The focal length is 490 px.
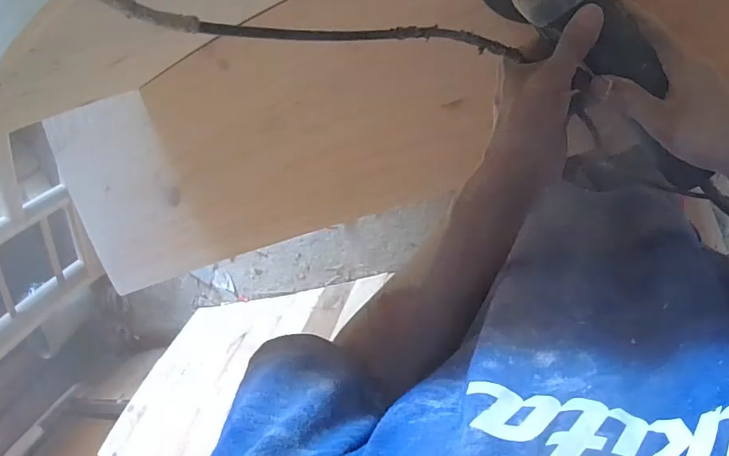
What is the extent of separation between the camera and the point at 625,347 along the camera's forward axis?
0.842ft

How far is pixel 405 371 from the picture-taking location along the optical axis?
1.201ft

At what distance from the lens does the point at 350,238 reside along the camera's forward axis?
1565mm

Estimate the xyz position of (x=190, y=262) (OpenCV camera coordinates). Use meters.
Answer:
(-0.256, 0.050, 0.685)

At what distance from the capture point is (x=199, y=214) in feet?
2.067

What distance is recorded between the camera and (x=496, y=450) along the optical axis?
19.8cm

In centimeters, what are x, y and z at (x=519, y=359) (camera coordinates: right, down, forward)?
(8.2, 7.3, 25.4)

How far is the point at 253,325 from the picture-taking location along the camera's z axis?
1641 mm

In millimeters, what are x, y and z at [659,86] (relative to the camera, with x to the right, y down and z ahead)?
(207, -104, 298)

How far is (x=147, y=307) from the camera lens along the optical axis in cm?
200.6

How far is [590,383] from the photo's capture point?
23.0cm

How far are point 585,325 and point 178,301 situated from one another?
1.876 metres

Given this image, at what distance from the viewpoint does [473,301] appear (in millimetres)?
365
